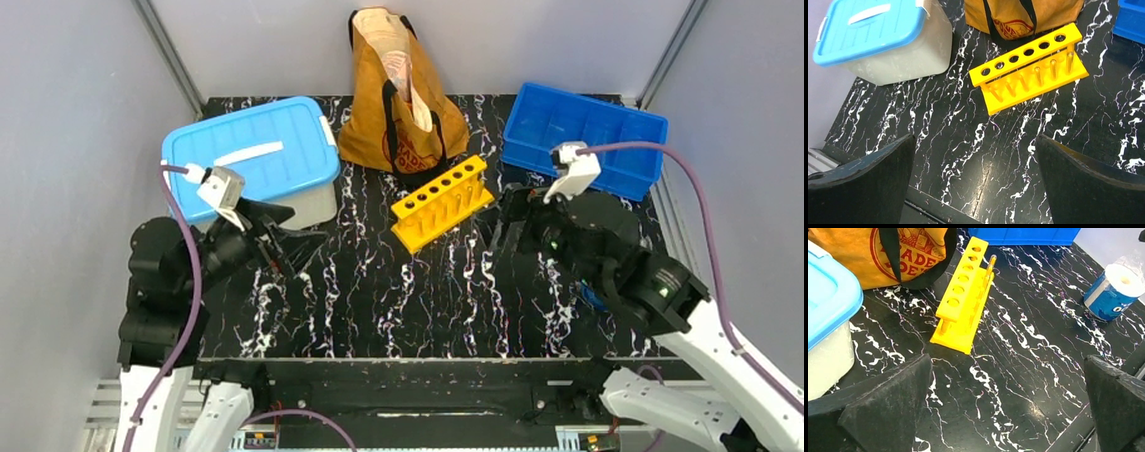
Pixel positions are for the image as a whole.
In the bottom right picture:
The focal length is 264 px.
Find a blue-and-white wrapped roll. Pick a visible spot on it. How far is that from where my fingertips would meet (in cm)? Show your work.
Where the fingertips would meet: pixel (1005, 361), depth ~ 14.9 cm
Blue-and-white wrapped roll: pixel (1116, 291), depth ~ 62.2 cm
Ahead = object depth - fingertip depth = 62.2 - 14.9 = 47.3 cm
Right of the fingertips ~ 25.7 cm
Down from the fingertips ~ -10.4 cm
Straight-line distance = sqrt(ahead**2 + right**2 + down**2) = sqrt(47.3**2 + 25.7**2 + (-10.4)**2) = 54.8 cm
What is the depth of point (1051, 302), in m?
0.676
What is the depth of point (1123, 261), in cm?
82.1
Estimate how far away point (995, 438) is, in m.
0.445
